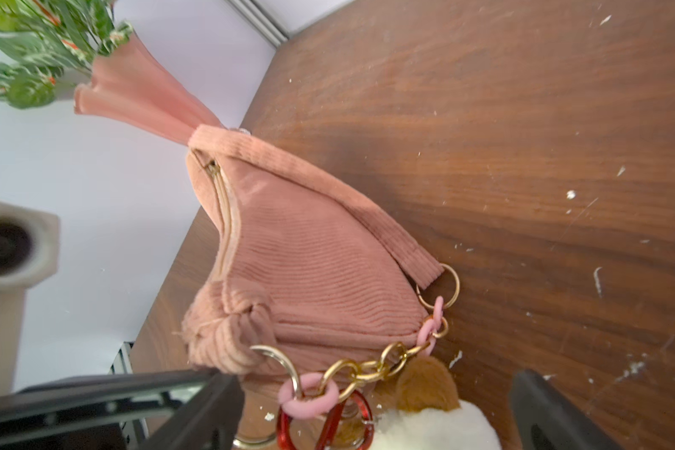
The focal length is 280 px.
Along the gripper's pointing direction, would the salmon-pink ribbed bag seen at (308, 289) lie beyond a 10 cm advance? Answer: no
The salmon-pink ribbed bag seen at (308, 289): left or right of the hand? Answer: left
